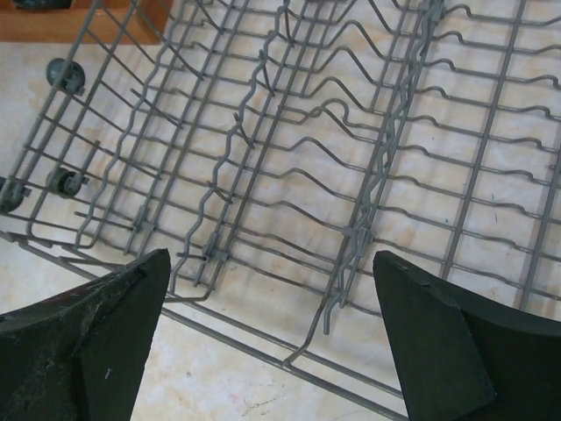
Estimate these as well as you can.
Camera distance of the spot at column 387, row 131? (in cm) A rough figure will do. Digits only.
32
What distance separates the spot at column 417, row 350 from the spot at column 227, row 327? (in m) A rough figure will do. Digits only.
0.23
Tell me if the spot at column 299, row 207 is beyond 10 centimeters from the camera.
yep
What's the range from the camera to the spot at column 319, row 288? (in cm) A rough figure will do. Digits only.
30
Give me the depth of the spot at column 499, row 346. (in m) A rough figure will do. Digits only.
0.07
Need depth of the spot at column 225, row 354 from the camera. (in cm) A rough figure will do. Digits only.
30
